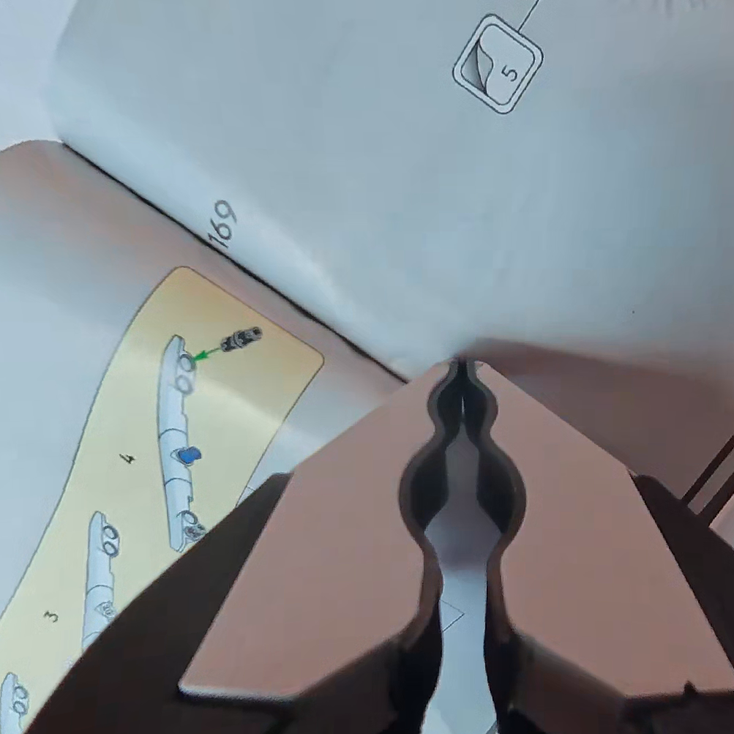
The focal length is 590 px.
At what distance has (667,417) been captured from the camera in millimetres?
144

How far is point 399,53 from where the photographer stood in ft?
0.498

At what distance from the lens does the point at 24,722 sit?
0.594 ft

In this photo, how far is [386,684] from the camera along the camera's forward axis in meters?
0.066

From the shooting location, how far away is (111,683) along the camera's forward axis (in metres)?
0.068

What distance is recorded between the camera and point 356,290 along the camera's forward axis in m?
0.154

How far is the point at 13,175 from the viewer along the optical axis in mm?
158
